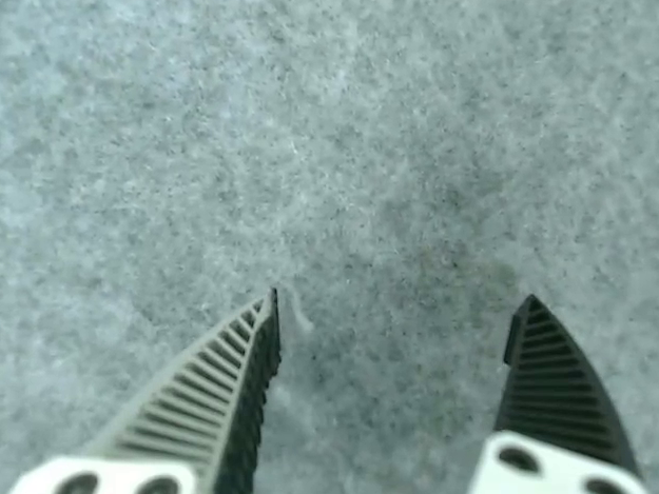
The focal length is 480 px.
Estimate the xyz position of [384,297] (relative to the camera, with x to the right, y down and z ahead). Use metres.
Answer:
(0.017, 0.015, 0.145)

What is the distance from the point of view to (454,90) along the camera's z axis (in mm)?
147

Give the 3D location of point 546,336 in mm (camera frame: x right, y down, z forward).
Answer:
(48, 20, 106)

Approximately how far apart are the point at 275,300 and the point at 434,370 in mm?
58

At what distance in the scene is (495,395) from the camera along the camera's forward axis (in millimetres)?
156

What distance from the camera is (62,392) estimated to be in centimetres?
12.3

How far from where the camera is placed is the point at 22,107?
0.117 m

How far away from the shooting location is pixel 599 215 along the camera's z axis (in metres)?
0.163

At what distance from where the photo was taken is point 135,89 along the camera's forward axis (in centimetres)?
12.3

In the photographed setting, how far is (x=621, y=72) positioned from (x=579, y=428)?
0.436 ft

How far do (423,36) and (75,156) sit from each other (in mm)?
103

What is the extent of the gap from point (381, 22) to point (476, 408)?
122mm

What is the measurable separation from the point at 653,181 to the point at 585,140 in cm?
3.1

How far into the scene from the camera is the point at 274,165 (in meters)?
0.134

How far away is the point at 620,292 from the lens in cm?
16.7

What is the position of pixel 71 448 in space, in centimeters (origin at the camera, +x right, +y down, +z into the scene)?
(-6.8, 5.3, 12.5)

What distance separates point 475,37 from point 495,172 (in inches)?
1.64

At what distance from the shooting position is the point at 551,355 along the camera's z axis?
10.1 cm
